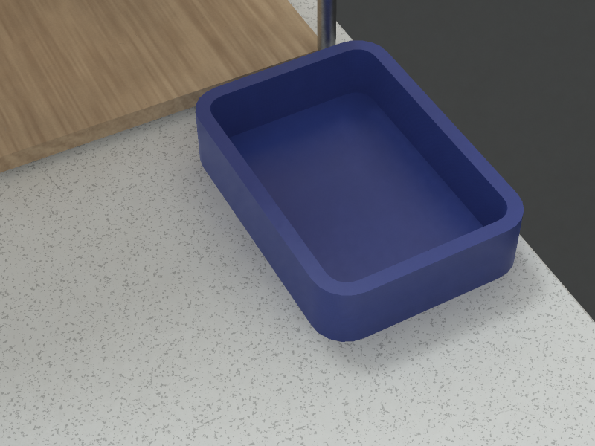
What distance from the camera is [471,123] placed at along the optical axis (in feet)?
5.094

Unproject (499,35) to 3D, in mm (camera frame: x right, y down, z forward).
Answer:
(283, -263, 1674)

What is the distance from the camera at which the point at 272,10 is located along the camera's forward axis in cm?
64.3

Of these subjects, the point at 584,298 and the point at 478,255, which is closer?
the point at 478,255

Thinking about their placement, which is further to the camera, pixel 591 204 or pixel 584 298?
pixel 591 204

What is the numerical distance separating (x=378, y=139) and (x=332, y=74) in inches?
1.59

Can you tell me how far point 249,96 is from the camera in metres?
0.578

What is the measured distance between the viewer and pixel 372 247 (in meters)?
0.541

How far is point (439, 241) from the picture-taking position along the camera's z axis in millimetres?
543

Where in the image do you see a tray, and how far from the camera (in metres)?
(357, 188), 0.566 metres

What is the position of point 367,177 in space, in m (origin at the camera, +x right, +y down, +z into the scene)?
(0.034, -0.022, 0.571)

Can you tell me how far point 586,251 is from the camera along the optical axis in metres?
1.403

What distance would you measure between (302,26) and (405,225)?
5.62 inches

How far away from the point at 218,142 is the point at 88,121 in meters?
0.078

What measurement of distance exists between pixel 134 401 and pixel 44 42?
22.6cm

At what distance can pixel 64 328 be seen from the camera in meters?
0.516

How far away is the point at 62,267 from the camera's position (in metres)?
0.539

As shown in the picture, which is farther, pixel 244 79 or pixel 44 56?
pixel 44 56
